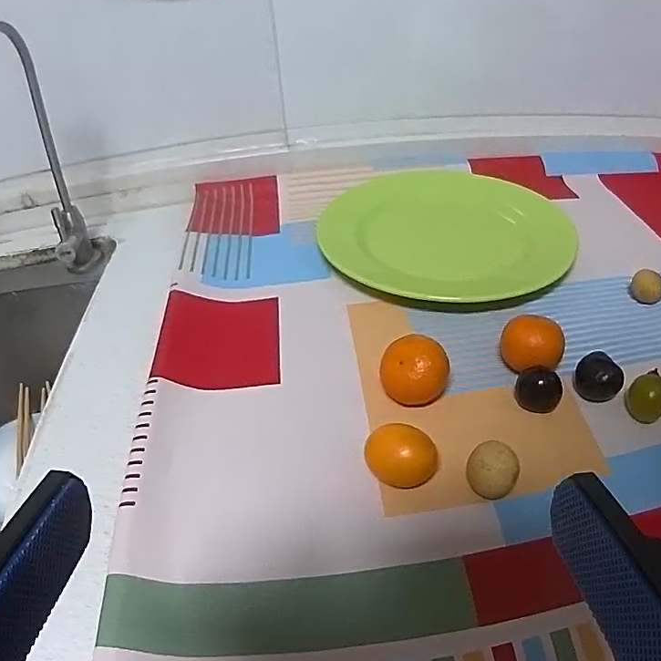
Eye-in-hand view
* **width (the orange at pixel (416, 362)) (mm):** 39
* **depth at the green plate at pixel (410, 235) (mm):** 472
